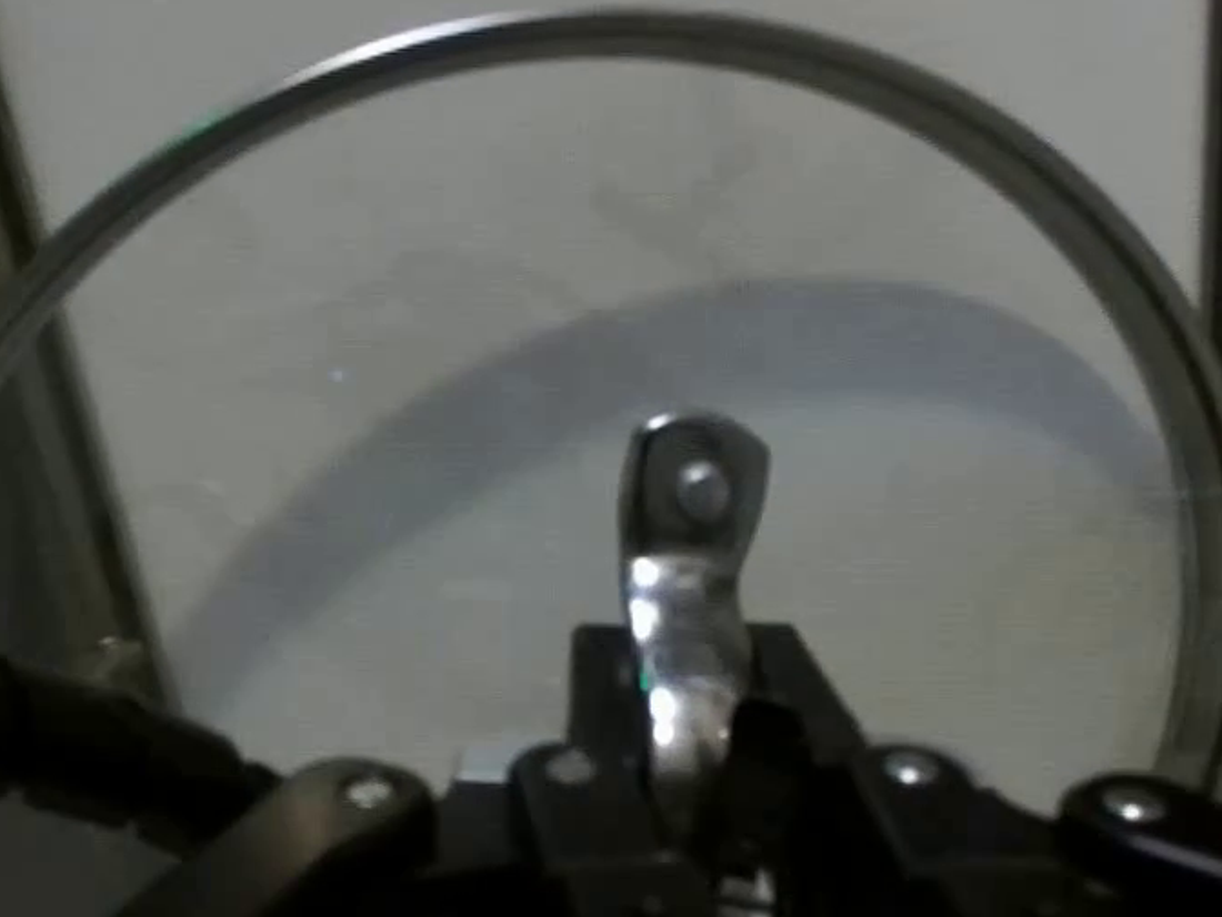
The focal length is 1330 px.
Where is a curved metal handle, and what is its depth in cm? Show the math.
Pixel: (699, 457)
Edge pixels: (626, 617), (745, 628)
Span in the image = sqrt((745 - 626)**2 + (628 - 617)**2) = 120 px
Real span ~ 1.4 cm
Distance from the camera = focal length * real span / span in the image = 1330 * 1.4 / 120 = 15.5 cm
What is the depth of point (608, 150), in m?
0.194
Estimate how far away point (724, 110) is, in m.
0.191
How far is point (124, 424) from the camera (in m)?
0.213
